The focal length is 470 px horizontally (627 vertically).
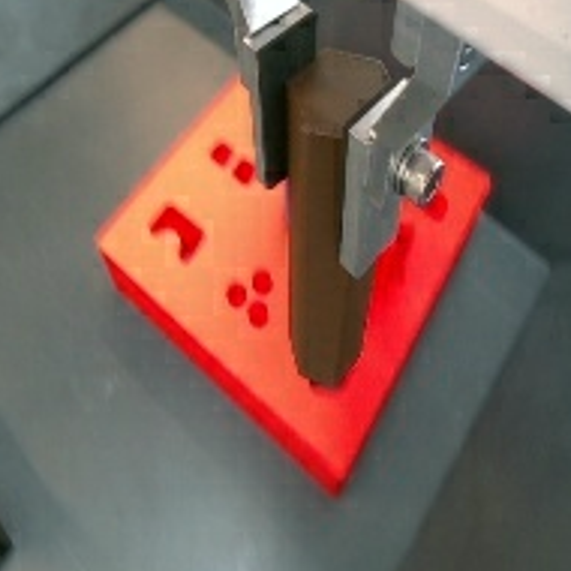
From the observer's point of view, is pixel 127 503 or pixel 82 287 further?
pixel 82 287

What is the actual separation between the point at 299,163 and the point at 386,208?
0.027 m

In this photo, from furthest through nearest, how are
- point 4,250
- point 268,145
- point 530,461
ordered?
point 4,250 → point 530,461 → point 268,145

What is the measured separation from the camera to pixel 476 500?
0.305 m

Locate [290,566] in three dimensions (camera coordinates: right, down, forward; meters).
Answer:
(0.003, 0.144, 0.318)

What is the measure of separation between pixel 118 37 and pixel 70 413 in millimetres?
335

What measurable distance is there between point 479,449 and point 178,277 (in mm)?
238

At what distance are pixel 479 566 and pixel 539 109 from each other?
0.826ft

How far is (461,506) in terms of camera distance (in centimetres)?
30.9

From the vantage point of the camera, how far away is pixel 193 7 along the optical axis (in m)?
0.557

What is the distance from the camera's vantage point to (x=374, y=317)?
0.336 m

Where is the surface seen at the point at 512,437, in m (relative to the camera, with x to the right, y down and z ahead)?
(0.158, 0.079, 0.318)

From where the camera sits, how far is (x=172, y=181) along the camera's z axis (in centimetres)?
38.8

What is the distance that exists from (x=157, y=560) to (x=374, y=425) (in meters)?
0.166

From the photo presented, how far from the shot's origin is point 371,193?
0.122 m

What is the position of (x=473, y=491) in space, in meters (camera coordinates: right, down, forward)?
(0.127, 0.105, 0.311)

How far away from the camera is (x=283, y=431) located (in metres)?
0.320

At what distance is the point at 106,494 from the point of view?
340 mm

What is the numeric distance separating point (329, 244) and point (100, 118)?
16.31 inches

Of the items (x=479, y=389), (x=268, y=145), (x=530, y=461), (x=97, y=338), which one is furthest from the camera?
(x=97, y=338)

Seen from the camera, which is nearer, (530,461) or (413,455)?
(530,461)

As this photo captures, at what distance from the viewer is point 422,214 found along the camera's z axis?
1.219 feet

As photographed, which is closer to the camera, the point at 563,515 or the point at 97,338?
the point at 563,515
